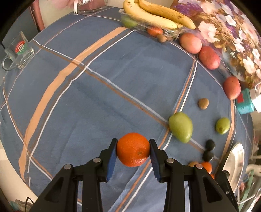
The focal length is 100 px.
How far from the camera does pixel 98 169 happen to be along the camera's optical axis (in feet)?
0.22

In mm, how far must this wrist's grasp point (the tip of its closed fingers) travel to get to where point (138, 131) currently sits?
24

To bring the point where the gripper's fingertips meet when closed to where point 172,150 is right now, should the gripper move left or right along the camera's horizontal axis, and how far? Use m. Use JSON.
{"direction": "right", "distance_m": 0.071}

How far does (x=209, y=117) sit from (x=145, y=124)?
0.528ft

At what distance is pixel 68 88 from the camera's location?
0.482ft

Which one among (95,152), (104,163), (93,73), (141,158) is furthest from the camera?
(93,73)

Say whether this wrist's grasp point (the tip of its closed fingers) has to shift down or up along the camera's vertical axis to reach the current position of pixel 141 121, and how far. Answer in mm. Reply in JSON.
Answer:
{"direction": "up", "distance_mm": 24}

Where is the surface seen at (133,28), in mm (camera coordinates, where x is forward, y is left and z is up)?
(205, -3, 243)

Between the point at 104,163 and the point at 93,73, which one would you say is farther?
the point at 93,73

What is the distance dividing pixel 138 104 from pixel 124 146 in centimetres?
8.2

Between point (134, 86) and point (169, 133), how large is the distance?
0.327ft

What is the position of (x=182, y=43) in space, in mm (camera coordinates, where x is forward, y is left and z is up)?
(213, -149, 211)

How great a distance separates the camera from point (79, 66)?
15.9 cm

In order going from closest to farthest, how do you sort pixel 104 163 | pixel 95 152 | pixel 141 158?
pixel 104 163 → pixel 141 158 → pixel 95 152

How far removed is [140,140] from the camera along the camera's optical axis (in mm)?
101

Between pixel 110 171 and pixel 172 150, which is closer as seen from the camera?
pixel 110 171

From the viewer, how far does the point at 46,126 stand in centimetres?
12.6

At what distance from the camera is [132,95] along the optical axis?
0.16 meters

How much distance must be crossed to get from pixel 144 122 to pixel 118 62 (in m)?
0.12

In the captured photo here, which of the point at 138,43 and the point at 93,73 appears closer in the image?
the point at 93,73

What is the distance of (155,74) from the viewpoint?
180 millimetres

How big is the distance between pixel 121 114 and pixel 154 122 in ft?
0.18

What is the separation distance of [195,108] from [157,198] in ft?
0.63

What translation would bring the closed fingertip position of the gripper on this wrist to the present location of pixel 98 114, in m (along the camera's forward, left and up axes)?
(0.017, 0.050, 0.035)

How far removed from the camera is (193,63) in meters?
0.21

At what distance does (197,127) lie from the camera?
171mm

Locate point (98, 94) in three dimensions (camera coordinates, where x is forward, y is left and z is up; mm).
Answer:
(154, 54, 32)
